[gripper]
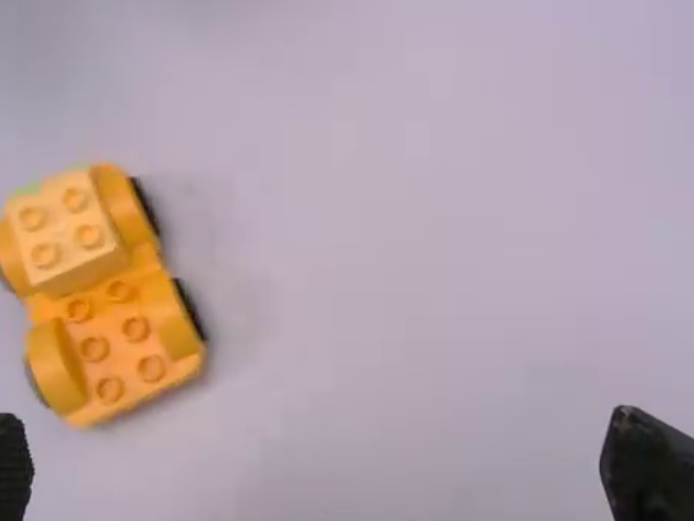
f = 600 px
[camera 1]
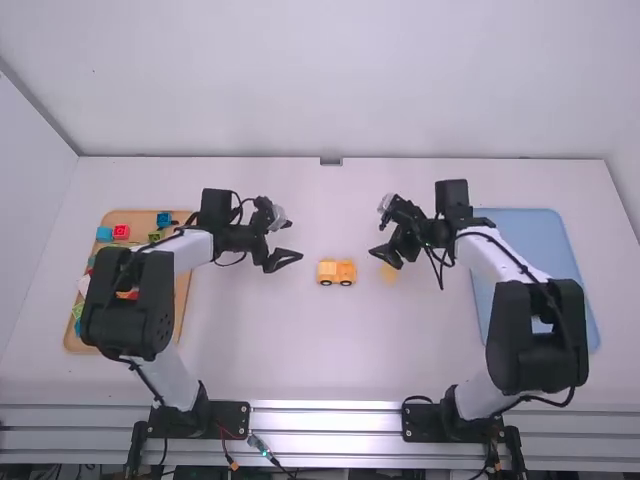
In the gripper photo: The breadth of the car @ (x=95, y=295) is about 5.4 centimeters.
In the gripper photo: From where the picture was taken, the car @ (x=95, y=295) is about 22.0 centimeters away.
